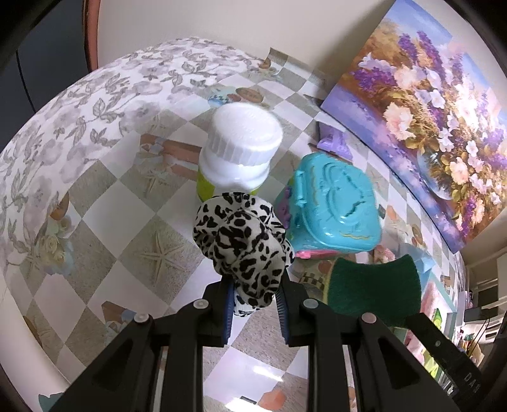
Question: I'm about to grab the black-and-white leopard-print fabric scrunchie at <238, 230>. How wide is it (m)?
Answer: 0.043 meters

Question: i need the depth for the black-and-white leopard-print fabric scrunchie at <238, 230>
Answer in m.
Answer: 0.093 meters

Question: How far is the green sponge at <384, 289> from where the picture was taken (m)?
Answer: 0.130 meters

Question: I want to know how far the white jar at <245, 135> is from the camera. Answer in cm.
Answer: 11.3 centimeters

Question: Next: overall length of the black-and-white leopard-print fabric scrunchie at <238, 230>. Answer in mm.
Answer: 62 millimeters

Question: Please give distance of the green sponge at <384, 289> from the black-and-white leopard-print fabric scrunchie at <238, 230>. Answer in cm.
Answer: 13.6 centimeters

